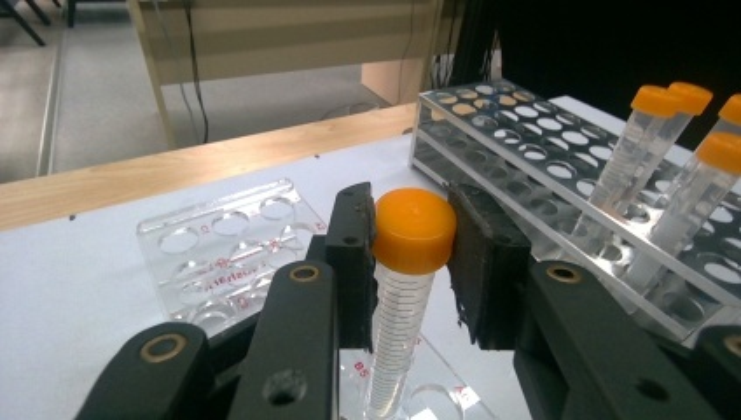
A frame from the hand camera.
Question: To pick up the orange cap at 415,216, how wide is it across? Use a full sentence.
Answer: Measured across, the orange cap at 415,216 comes to 1.8 cm.

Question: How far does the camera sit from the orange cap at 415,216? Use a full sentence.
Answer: The scene depth at the orange cap at 415,216 is 9.1 cm.

